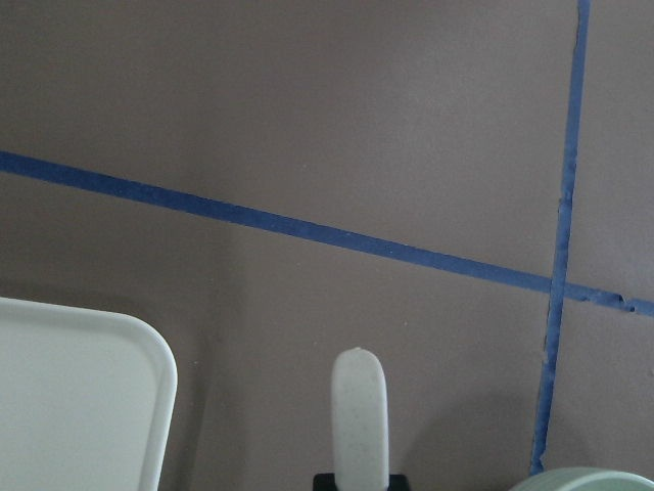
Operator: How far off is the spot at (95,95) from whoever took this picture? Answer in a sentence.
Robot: From where the picture was taken, the spot at (95,95) is about 10 inches away.
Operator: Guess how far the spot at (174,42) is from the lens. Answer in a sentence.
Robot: From where the picture was taken, the spot at (174,42) is about 10 inches away.
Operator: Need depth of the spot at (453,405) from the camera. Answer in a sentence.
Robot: The spot at (453,405) appears at a camera distance of 11 inches.
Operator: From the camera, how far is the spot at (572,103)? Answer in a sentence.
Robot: The spot at (572,103) is at a depth of 13 inches.
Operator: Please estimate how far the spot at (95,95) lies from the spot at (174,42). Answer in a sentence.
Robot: Going straight from the spot at (95,95) to the spot at (174,42) covers 2 inches.
